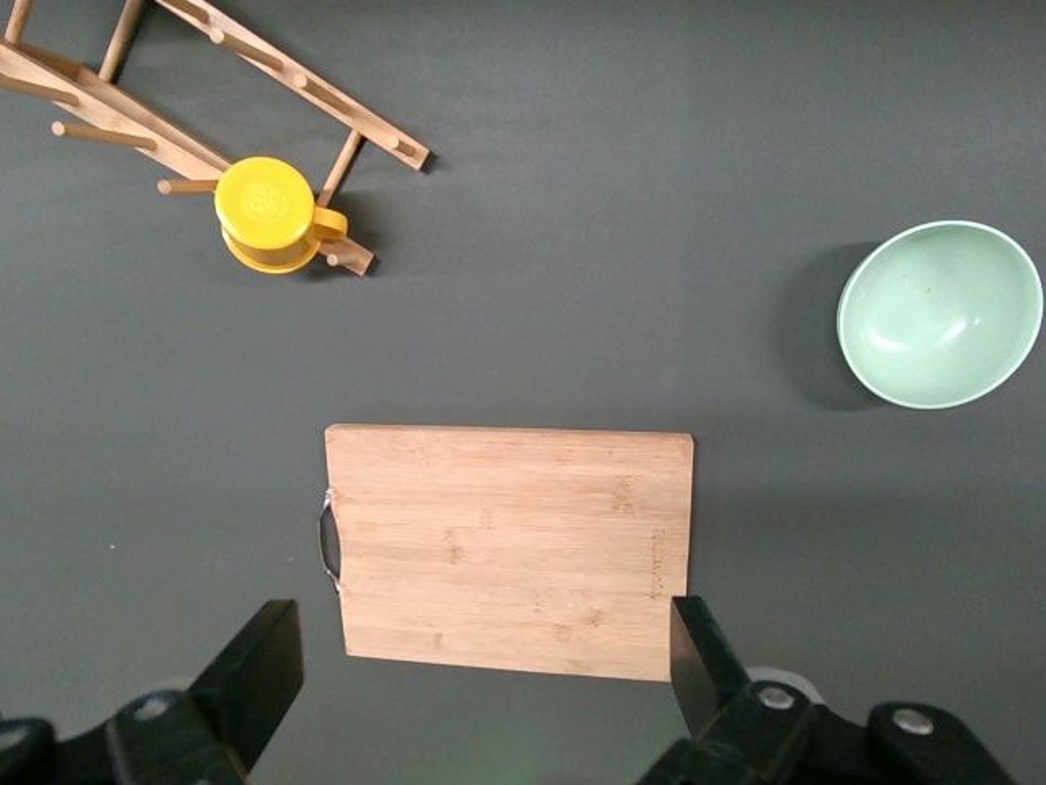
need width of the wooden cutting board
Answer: Approximately 12.8 in
